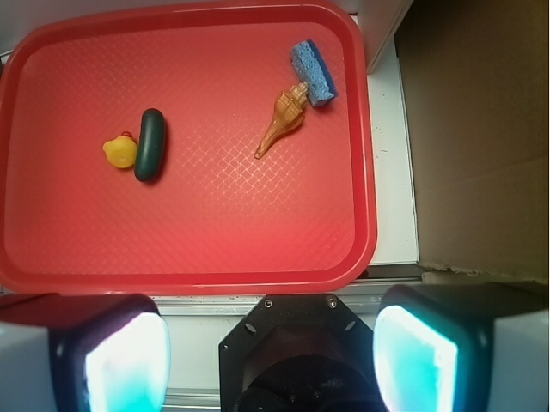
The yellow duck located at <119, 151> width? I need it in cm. 3.4 cm.
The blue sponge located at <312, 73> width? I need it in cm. 3.0 cm.
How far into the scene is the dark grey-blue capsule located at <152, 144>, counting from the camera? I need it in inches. 11.1 in.
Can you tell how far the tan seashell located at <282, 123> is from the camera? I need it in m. 0.289 m.
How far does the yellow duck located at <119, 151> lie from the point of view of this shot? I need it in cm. 28.3 cm.
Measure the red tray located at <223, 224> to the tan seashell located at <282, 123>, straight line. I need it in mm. 120 mm.
